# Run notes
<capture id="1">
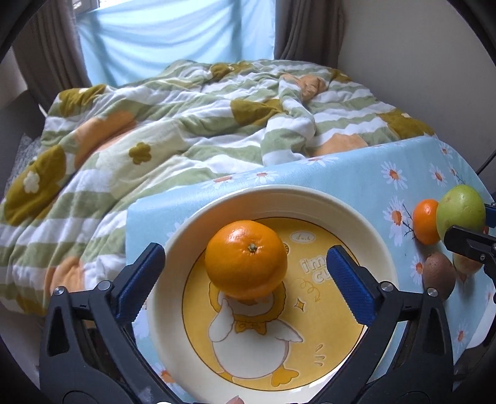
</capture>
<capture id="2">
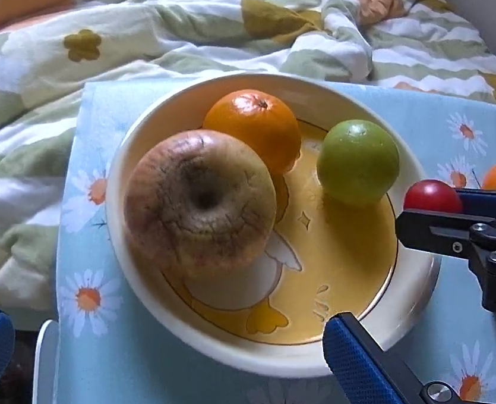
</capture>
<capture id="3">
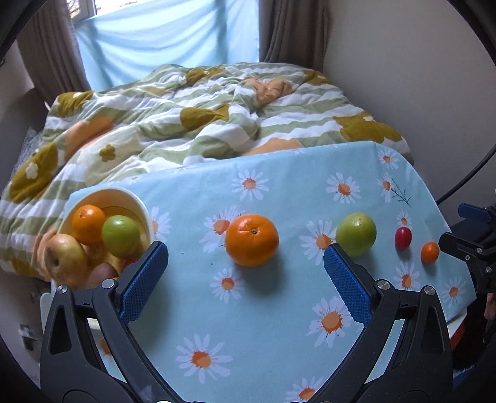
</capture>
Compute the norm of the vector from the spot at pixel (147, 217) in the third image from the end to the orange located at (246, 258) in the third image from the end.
13.5 centimeters.
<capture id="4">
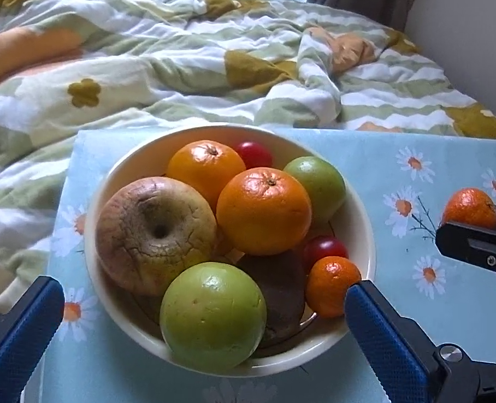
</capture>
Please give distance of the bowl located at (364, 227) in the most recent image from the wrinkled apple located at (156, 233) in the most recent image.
14.8 centimeters.
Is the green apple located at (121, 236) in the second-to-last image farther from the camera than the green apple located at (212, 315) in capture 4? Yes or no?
Yes.
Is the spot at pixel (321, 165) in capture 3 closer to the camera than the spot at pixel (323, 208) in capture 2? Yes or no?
No.
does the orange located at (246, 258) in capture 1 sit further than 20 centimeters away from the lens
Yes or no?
No.
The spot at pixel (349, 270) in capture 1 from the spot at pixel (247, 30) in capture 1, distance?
144.9 centimeters.
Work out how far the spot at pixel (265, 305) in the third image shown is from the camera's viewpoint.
18.4 centimeters.
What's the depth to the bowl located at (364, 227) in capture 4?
23.7 centimeters.
